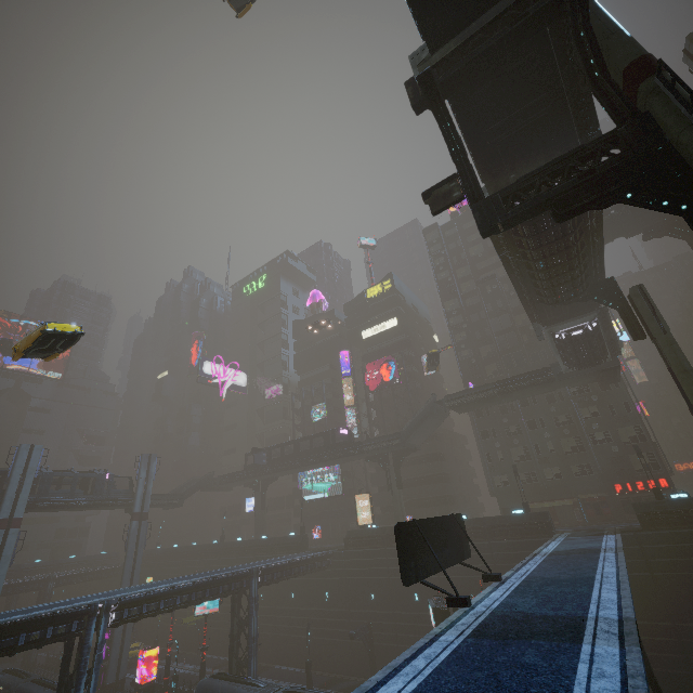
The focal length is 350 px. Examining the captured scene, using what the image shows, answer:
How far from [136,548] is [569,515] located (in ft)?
181

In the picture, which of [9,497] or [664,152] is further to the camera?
[9,497]

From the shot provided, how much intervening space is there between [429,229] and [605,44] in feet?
172

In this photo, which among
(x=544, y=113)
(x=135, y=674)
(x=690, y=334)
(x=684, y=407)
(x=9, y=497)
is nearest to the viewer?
(x=544, y=113)

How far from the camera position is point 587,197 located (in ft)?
39.2

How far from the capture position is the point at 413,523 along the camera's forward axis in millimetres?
14125

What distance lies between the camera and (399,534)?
512 inches

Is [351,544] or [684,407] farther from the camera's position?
[684,407]

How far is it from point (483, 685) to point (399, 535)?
6.28m

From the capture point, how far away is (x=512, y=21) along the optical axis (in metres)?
13.4

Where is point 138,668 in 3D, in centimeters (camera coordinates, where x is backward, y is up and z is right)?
(-4778, -4442, -2874)

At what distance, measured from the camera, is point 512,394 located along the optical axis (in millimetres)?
39750

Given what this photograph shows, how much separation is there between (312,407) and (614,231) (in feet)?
169

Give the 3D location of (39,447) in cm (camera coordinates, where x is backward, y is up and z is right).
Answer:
(-4216, -1232, -3735)

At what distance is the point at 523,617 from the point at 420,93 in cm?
1982

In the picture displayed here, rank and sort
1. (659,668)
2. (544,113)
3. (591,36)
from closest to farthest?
(591,36) < (544,113) < (659,668)

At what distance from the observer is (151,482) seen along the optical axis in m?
51.1

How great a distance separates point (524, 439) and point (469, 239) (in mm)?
34666

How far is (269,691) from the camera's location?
36.7 m

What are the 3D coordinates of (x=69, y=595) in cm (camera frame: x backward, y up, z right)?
(-7825, -5612, -6248)

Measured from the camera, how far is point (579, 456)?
41.6 metres

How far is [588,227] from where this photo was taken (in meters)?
20.5

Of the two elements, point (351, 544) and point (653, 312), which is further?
point (351, 544)
